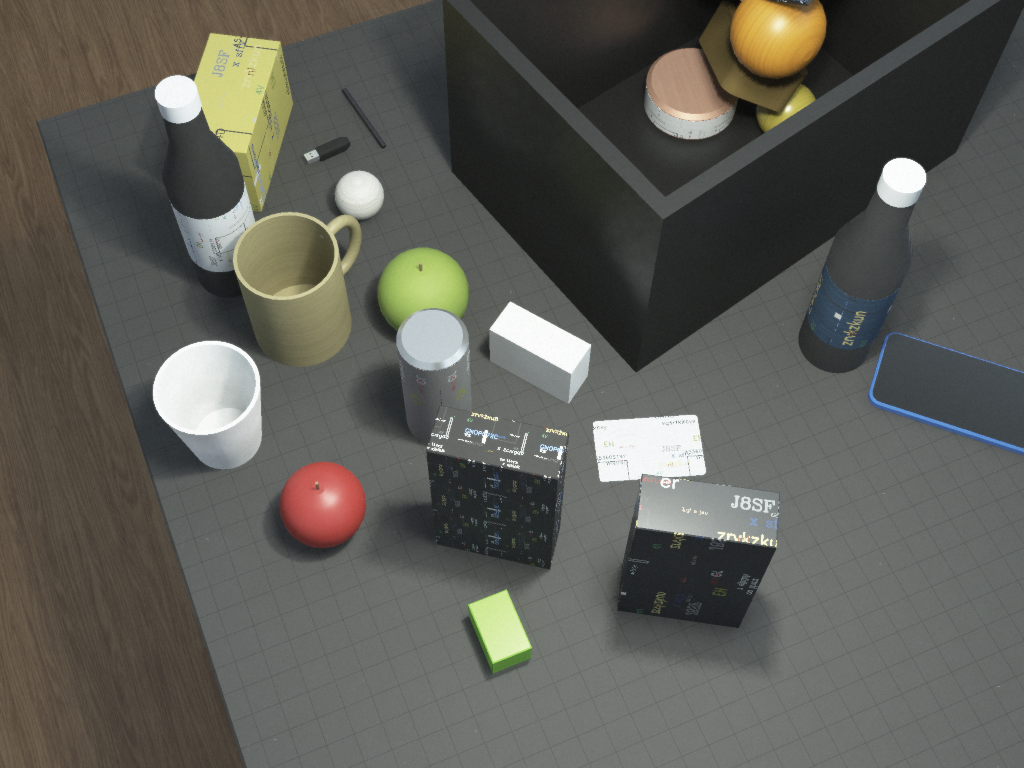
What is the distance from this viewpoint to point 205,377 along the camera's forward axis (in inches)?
42.66

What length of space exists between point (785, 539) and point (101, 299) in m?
0.605

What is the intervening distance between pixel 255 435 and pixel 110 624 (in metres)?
0.770

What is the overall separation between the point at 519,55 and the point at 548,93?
1.64 inches

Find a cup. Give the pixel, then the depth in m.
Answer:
(212, 402), 1.110 m

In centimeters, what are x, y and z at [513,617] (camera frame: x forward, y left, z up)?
(101.4, -0.1, -17.2)

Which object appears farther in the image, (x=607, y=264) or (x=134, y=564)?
(x=134, y=564)

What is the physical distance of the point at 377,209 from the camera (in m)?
1.196

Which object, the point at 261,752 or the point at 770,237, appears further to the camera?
the point at 770,237

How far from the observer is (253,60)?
3.906 feet

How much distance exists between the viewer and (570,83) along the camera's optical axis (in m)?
1.231

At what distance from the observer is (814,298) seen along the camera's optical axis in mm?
1098

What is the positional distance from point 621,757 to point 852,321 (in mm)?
378

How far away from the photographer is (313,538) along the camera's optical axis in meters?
1.030

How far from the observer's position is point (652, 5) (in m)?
1.222

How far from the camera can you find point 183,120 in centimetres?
99.2

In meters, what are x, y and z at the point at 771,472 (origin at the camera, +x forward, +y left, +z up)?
(1.100, -0.208, -0.071)

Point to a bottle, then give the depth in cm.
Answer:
[203, 187], 104.6 cm
